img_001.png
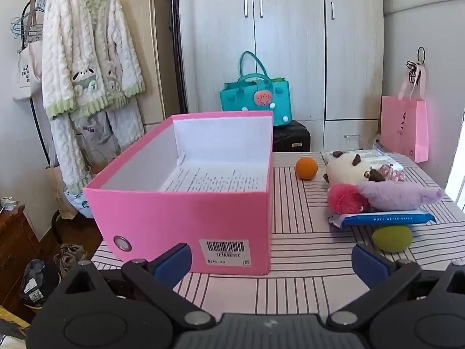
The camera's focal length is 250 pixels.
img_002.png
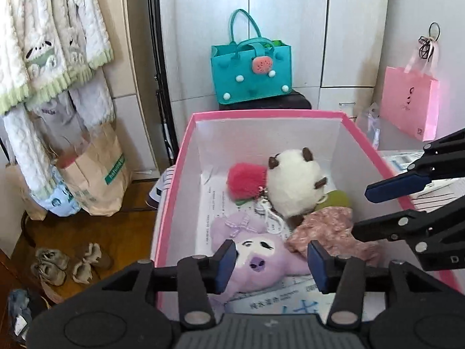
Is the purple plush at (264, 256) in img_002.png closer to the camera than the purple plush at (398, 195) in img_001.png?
Yep.

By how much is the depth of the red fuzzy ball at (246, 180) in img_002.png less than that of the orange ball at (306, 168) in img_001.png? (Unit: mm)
120 mm.

